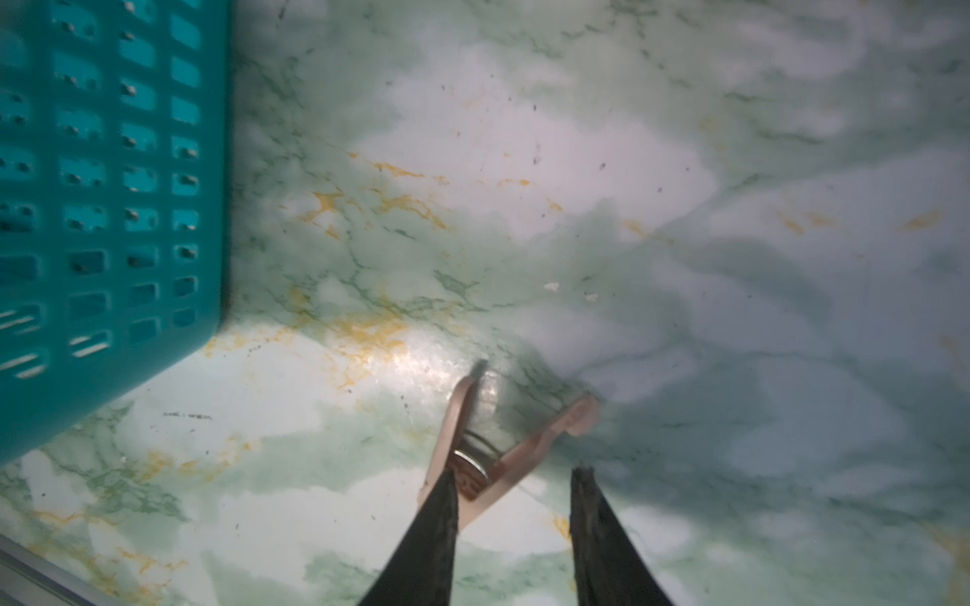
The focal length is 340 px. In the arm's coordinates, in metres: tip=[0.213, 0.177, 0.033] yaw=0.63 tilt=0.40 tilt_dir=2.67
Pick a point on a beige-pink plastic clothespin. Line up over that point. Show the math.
Beige-pink plastic clothespin: at (545, 433)
Going straight down, the gripper lands at: (517, 446)
Error right in the picture ≈ 0.011 m
Error up in the picture ≈ 0.006 m
Picture right, in the arm's axes = (cos(yaw), sin(yaw)) = (cos(0.63), sin(0.63)) = (0.808, 0.589)
Picture up, in the arm's axes = (-sin(yaw), cos(yaw)) = (-0.589, 0.808)
Move = error right × picture right + error up × picture up = 0.011 × (0.808, 0.589) + 0.006 × (-0.589, 0.808) = (0.005, 0.011) m
Target = tip + move = (0.213, 0.177) + (0.005, 0.011) = (0.218, 0.188) m
Length of the move = √(0.005² + 0.011²) = 0.012 m
Lined up already (within 0.02 m)? 0.012 < 0.02, so yes
